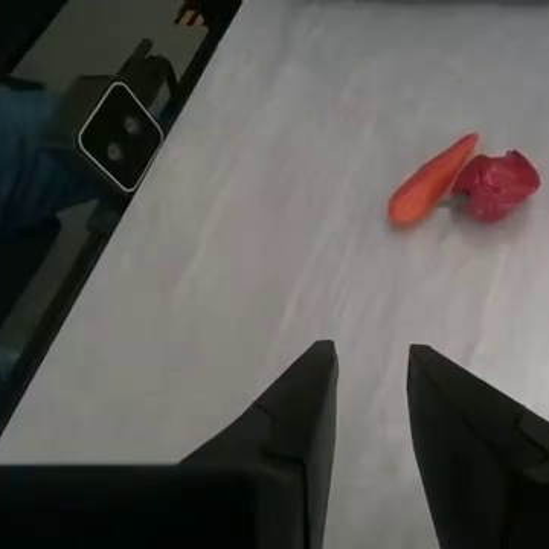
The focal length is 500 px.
<question>To slide the red berry away from the centre of the photo, which side of it should you push on, right or left?</question>
<answer>Left.</answer>
<question>If the hand sits mid-frame, which side of it, left or right, has less room to spare because of the red berry?</question>
<answer>Right.</answer>
